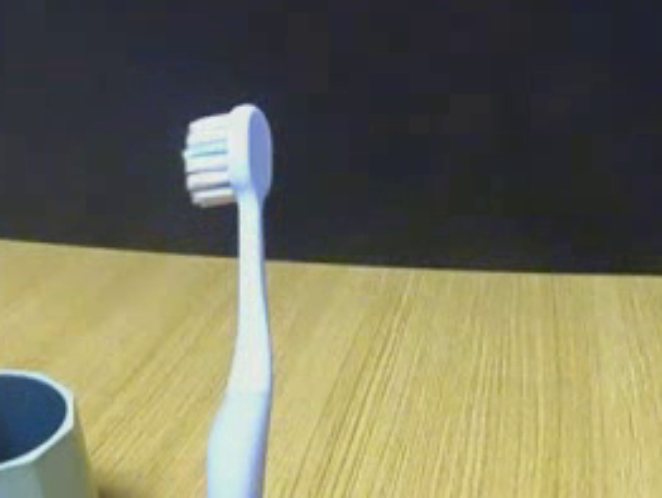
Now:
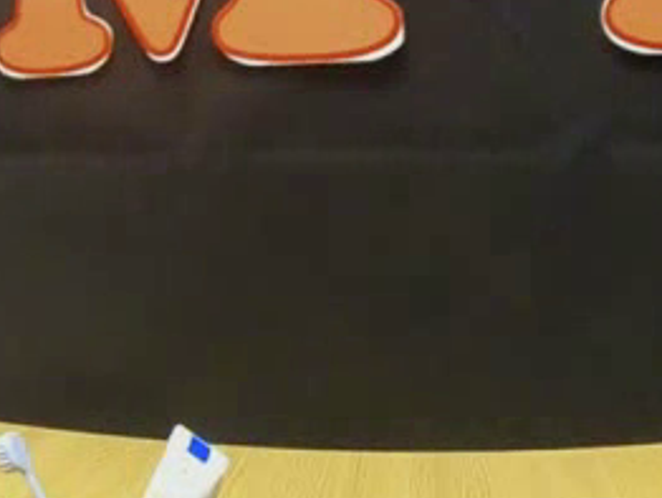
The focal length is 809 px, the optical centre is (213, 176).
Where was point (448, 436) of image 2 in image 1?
[656, 256]
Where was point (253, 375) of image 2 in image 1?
[432, 179]
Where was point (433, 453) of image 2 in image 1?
[639, 278]
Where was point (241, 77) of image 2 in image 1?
out of view
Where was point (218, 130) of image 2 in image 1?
out of view
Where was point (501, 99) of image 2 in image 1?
out of view
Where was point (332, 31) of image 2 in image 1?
out of view
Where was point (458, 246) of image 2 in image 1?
out of view
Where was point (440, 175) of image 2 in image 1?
out of view
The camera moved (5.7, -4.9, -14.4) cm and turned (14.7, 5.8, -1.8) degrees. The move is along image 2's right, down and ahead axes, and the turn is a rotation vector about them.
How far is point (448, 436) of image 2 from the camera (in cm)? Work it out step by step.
Same point in image 1: (656, 256)
Lens distortion: too large to triangulate
Estimated depth ~ 62.4 cm
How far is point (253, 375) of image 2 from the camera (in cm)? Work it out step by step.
Same point in image 1: (432, 179)
Lens distortion: too large to triangulate
Estimated depth ~ 67.5 cm
